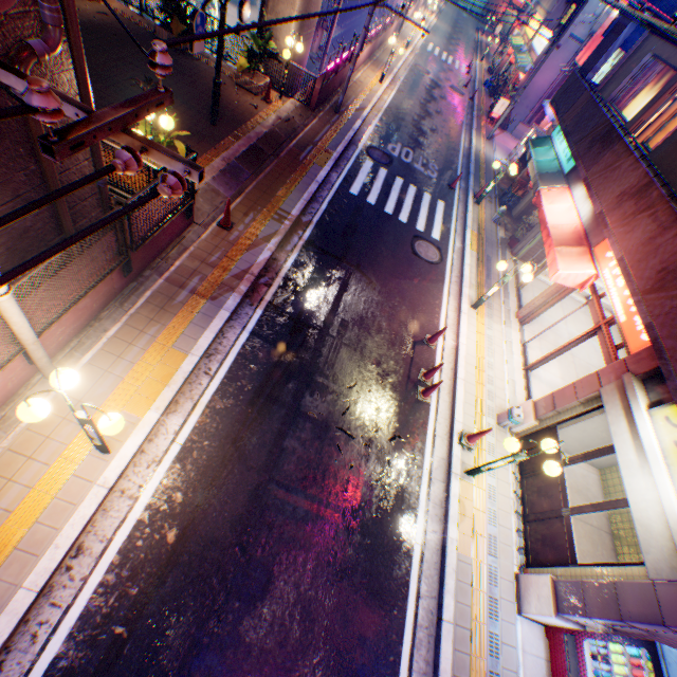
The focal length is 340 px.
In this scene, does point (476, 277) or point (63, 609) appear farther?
point (476, 277)

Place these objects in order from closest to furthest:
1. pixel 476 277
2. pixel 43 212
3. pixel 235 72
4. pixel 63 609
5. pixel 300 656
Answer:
pixel 63 609 → pixel 300 656 → pixel 43 212 → pixel 476 277 → pixel 235 72

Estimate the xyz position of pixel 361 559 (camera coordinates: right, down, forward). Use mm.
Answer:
(430, 4169, 6398)

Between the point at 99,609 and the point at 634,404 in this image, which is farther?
the point at 634,404

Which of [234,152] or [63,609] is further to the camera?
[234,152]

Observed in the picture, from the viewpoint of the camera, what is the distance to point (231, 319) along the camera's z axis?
8125mm

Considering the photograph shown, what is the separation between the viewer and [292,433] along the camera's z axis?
7211mm

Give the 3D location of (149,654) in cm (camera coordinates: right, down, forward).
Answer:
(-265, 444, 476)

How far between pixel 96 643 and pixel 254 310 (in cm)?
636

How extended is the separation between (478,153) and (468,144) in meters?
1.36

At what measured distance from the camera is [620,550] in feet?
27.3

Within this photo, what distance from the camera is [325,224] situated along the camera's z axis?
37.8 feet

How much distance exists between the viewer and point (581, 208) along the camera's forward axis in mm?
11008

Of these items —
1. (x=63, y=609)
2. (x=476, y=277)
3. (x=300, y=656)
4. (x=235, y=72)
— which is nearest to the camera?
(x=63, y=609)

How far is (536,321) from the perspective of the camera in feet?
41.9

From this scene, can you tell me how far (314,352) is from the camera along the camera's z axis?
8531mm

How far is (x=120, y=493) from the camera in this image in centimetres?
558

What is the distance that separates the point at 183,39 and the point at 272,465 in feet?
20.8

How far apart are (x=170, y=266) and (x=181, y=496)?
5.15 metres

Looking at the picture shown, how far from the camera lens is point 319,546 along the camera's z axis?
626cm

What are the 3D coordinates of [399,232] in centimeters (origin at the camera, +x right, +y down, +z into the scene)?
(233, -407, 1296)

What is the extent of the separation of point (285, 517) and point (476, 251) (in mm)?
12279

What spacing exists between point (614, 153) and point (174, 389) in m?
12.2
